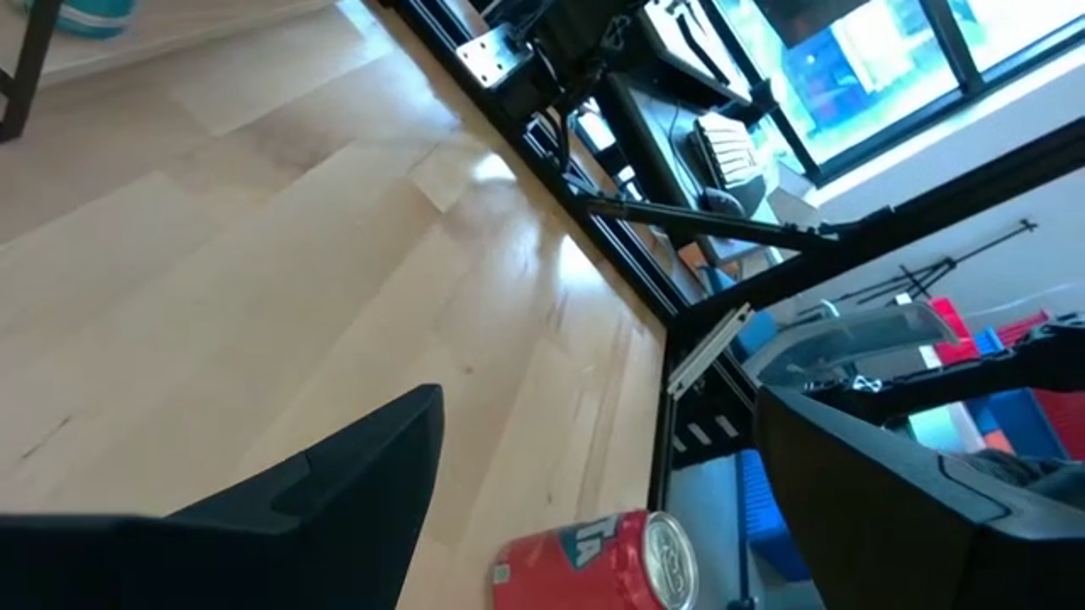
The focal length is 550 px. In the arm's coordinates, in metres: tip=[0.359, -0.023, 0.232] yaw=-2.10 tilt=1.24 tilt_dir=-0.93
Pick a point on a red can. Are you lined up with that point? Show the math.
Red can: at (592, 560)
Spot straight below the gripper: (150, 602)
Error right in the picture ~ 0.182 m
Error up in the picture ~ 0.038 m
Picture right, in the arm's axes = (cos(yaw), sin(yaw)) = (cos(-2.10), sin(-2.10)) = (-0.505, -0.863)
Picture up, in the arm's axes = (-sin(yaw), cos(yaw)) = (0.863, -0.505)
Move = error right * picture right + error up * picture up = 0.182 * (-0.505, -0.863) + 0.038 * (0.863, -0.505) = (-0.059, -0.176) m
Goal = tip + move = (0.359, -0.023) + (-0.059, -0.176) = (0.300, -0.199) m
Distance to move = sqrt((-0.059)**2 + (-0.176)**2) = 0.186 m
Lined up (within 0.02 m)? 0.186 >= 0.02, so no
